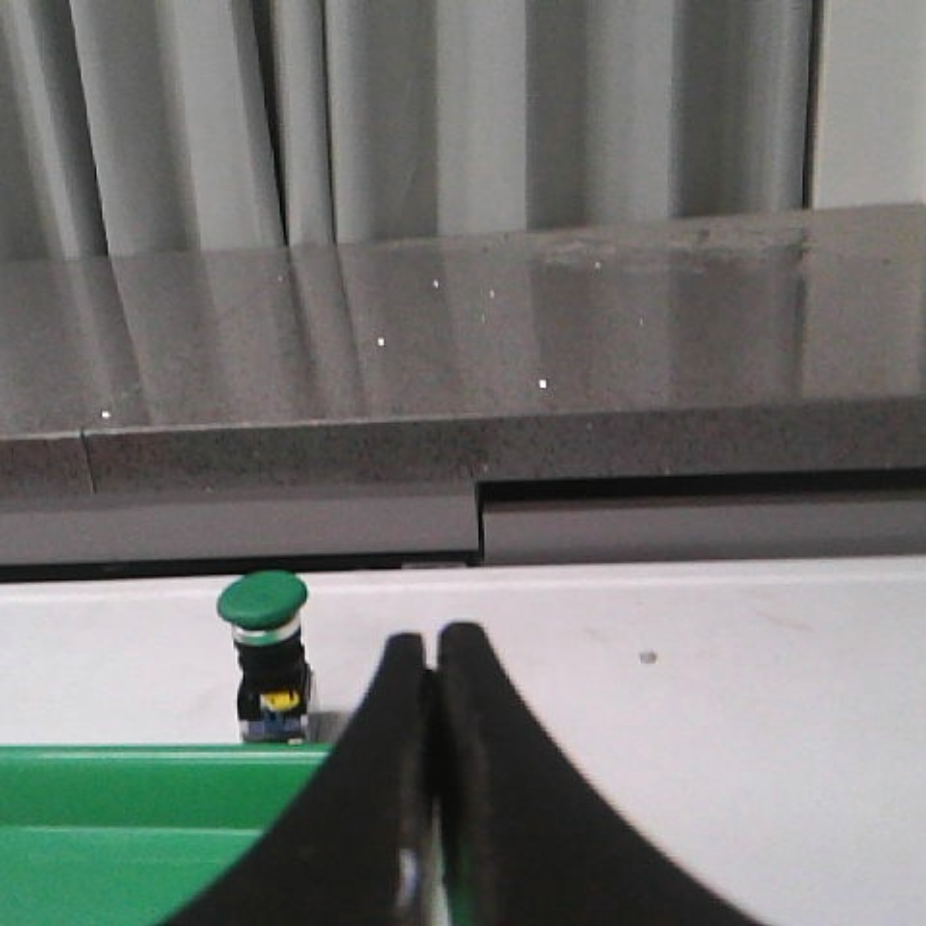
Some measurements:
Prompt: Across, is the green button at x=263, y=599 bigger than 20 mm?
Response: Yep.

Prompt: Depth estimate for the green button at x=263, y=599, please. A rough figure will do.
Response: The camera sees the green button at x=263, y=599 at a depth of 398 mm.

